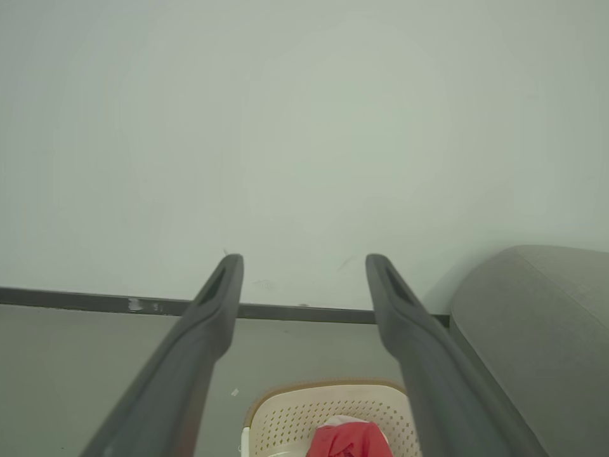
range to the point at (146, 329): 64 cm
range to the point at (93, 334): 61 cm
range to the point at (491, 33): 46 cm
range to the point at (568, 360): 48 cm
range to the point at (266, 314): 74 cm
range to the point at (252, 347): 67 cm
